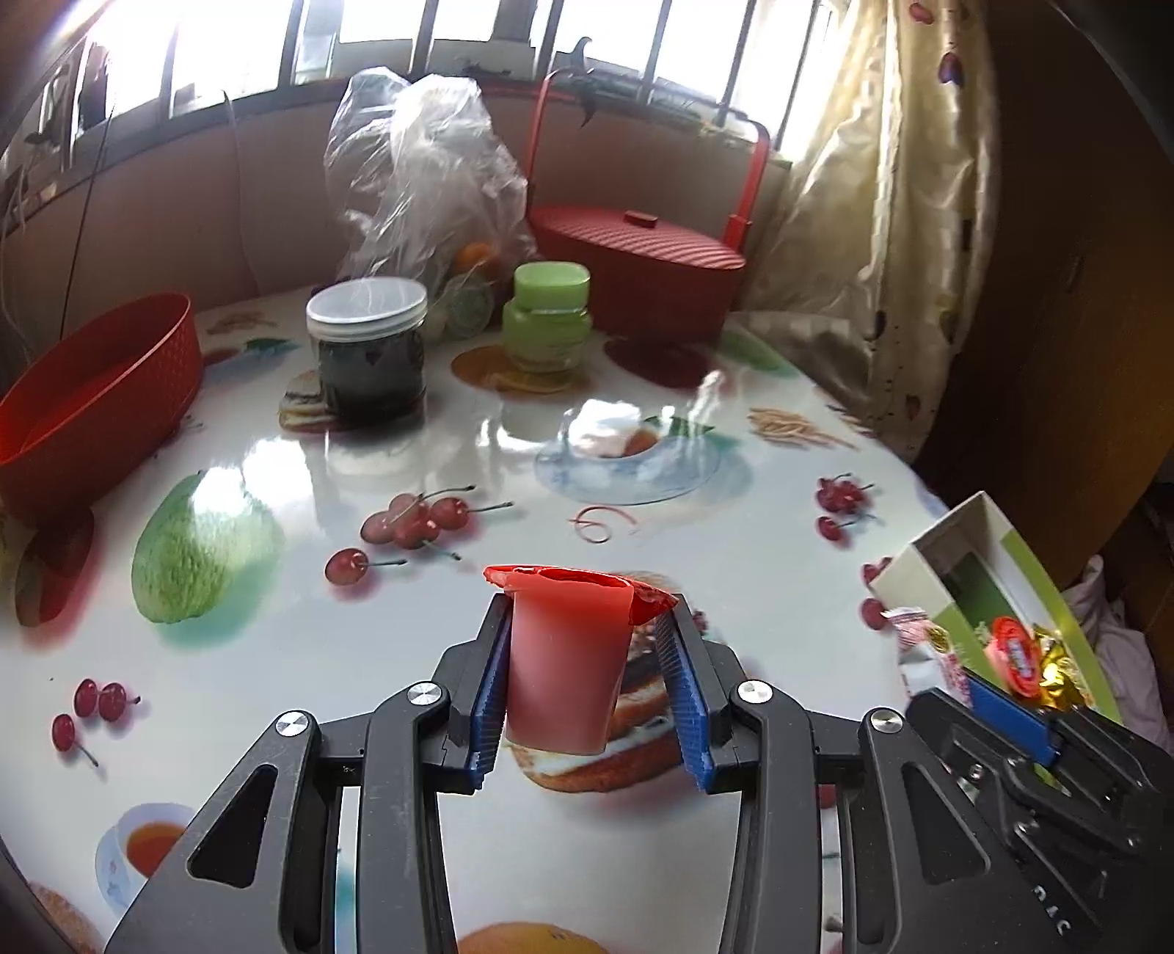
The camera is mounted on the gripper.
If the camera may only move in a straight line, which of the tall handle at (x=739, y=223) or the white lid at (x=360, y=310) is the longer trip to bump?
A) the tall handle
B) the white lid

A)

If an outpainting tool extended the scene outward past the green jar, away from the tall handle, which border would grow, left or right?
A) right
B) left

B)

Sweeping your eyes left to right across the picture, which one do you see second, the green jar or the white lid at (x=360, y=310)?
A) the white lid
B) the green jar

B)

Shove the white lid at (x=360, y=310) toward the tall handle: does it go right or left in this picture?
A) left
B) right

B)

